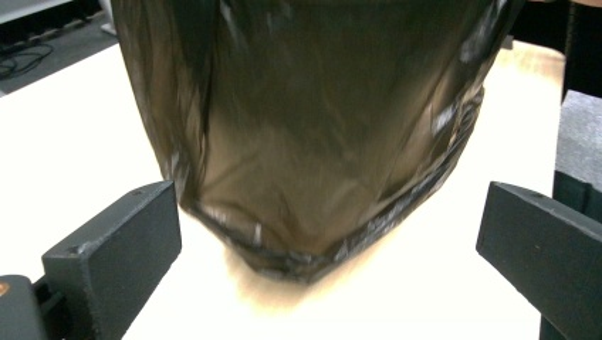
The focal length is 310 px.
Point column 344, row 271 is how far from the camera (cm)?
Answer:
That's 24.4 centimeters.
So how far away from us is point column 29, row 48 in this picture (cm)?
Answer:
178.5 centimeters.
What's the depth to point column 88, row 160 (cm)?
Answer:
The depth is 31.5 centimeters.
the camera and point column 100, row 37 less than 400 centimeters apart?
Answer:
yes
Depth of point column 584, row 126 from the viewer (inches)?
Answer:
It's roughly 54.6 inches from the lens.
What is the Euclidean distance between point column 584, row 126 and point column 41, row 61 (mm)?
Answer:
Best guess: 2768 millimeters.
